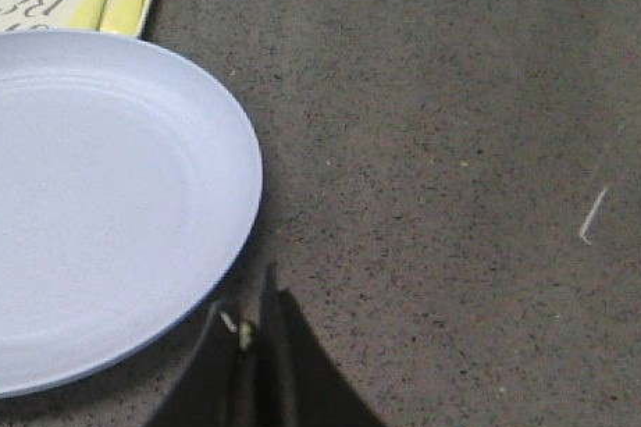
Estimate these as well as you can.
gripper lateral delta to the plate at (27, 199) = left 4.4 in
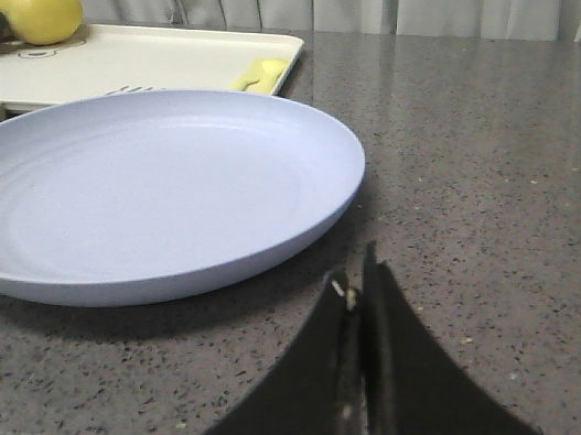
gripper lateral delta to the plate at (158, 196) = left 4.5 in
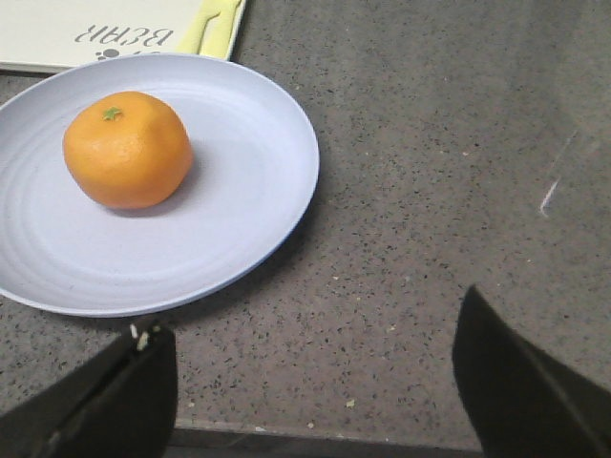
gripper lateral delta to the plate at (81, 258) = left 5.4 in
